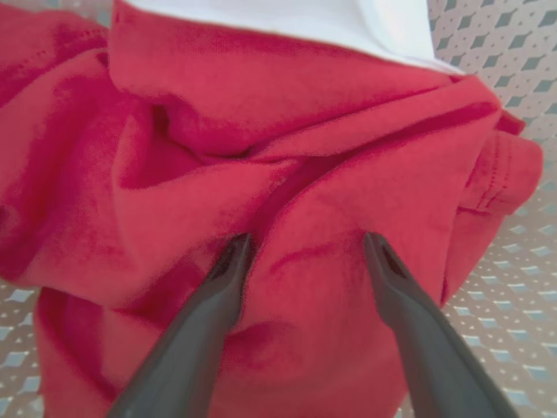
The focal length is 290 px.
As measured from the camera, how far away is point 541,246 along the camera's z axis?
104 millimetres

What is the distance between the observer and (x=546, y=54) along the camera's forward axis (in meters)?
0.09

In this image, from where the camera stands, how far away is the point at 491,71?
0.355ft

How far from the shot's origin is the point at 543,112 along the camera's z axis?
0.325 ft

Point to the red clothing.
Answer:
(314, 175)

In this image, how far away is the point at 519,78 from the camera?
3.97 inches

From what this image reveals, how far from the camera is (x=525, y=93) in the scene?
0.333 ft
